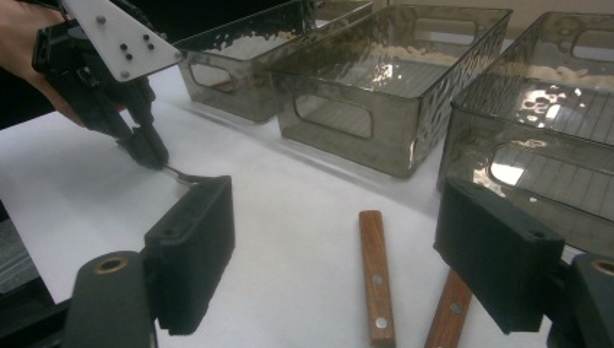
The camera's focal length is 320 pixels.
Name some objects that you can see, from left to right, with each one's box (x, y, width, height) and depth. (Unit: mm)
clear gray plastic bin: [175, 0, 196, 122], 352 mm
clear gray plastic bin: [271, 4, 240, 173], 262 mm
wooden handle utensil: [359, 210, 36, 138], 192 mm
wooden handle utensil: [424, 270, 48, 78], 174 mm
clear gray plastic bin: [439, 13, 175, 244], 175 mm

